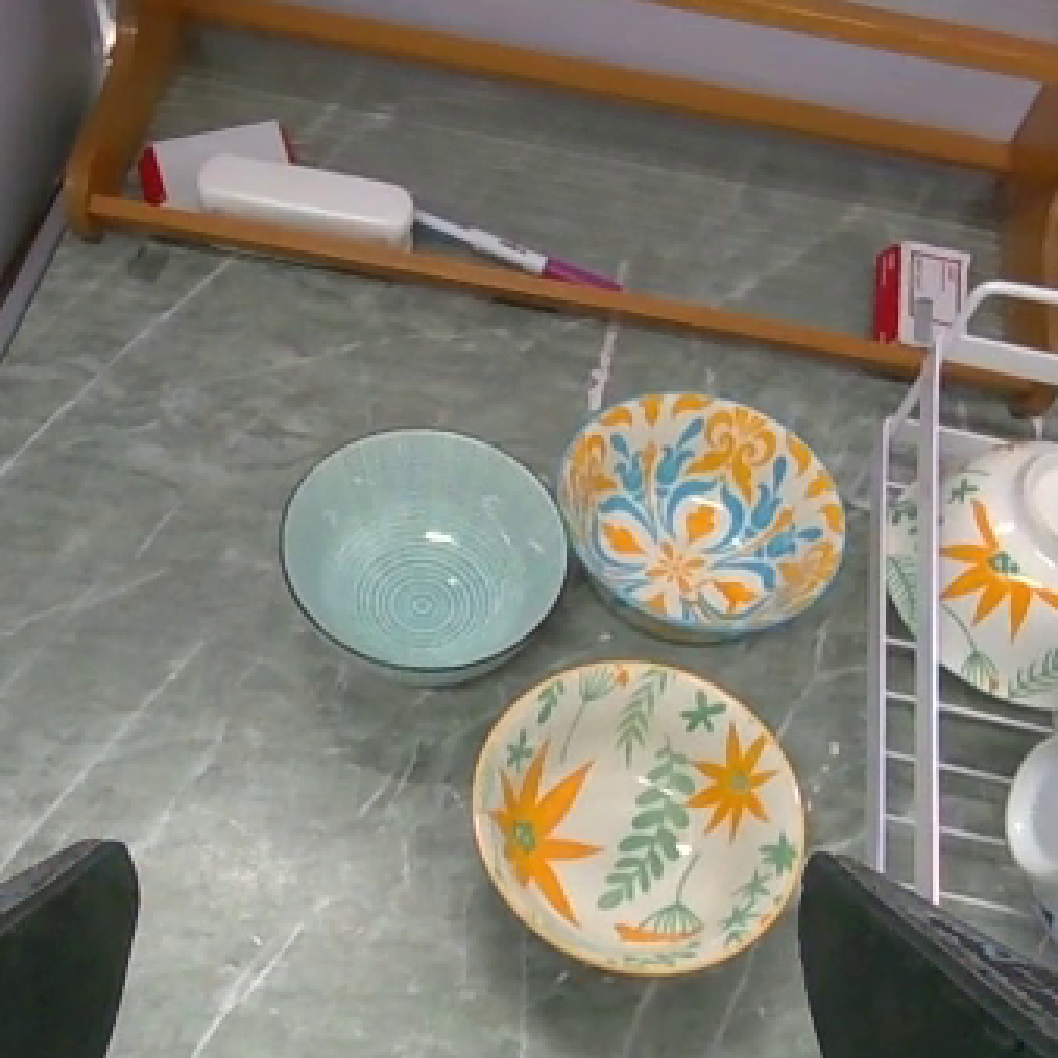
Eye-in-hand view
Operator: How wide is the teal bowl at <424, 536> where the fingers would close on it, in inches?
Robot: about 4.3 in
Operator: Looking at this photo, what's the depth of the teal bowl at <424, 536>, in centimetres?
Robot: about 50.6 cm
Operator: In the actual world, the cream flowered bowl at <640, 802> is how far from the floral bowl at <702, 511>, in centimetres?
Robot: about 14.8 cm
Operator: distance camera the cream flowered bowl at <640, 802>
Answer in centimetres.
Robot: about 48.6 cm
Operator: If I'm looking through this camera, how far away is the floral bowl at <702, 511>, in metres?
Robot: about 0.553 m
